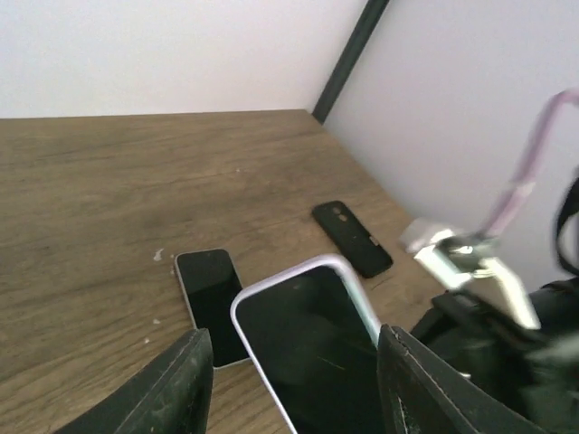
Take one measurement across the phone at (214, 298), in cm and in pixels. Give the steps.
Physical size: about 14.4 cm
Edge pixels: (200, 251), (235, 363)
Apparent size = sqrt((235 - 200)^2 + (363 - 251)^2) = 117 px
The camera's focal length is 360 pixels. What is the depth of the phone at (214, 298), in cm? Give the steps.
Distance from the camera = focal length * physical size / apparent size = 360 * 14.4 / 117 = 44.3 cm
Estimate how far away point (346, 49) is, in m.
0.791
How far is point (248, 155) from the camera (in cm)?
65.0
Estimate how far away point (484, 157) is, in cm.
65.4
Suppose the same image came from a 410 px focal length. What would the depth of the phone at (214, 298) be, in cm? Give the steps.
Distance from the camera = focal length * physical size / apparent size = 410 * 14.4 / 117 = 50.5 cm
